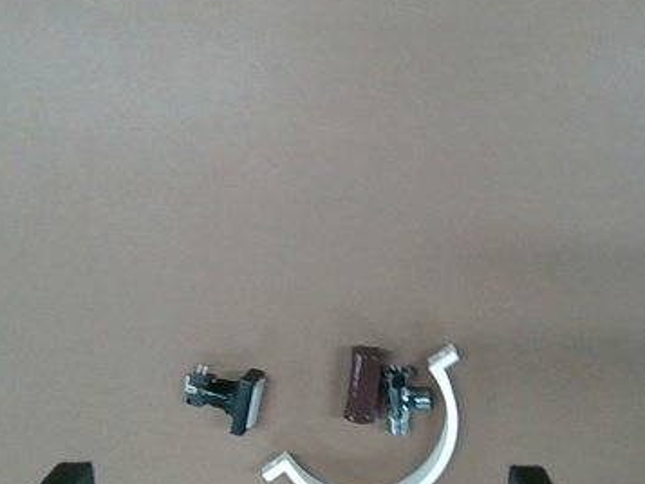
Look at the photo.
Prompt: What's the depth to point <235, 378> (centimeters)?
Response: approximately 61.7 cm

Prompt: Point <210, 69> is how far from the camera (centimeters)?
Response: approximately 58.1 cm

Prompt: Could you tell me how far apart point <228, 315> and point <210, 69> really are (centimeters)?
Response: approximately 20.8 cm

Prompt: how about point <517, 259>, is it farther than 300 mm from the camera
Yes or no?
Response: yes

